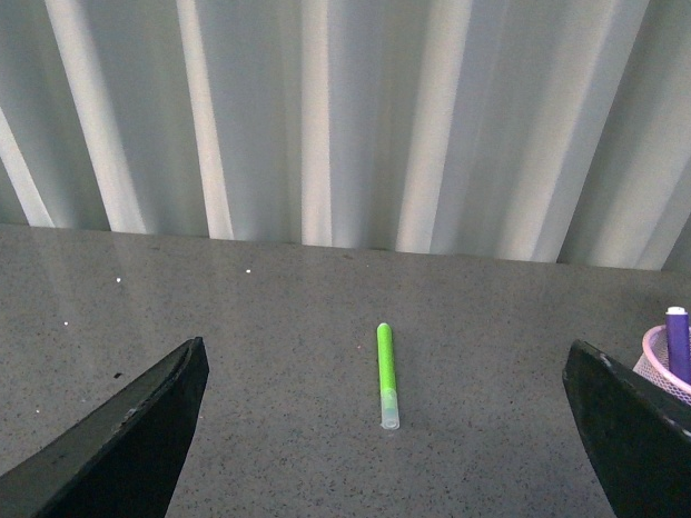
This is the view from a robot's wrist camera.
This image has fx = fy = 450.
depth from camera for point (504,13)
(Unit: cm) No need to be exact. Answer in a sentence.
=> I'd estimate 52 cm.
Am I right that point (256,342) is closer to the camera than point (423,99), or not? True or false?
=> True
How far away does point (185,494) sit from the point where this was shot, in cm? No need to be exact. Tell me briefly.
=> About 34 cm from the camera.
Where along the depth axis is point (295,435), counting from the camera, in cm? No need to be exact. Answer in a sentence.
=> It's 39 cm away.
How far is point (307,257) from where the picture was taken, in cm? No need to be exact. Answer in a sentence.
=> I'd estimate 66 cm.
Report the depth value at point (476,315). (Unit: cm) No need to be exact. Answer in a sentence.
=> It's roughly 55 cm from the lens.
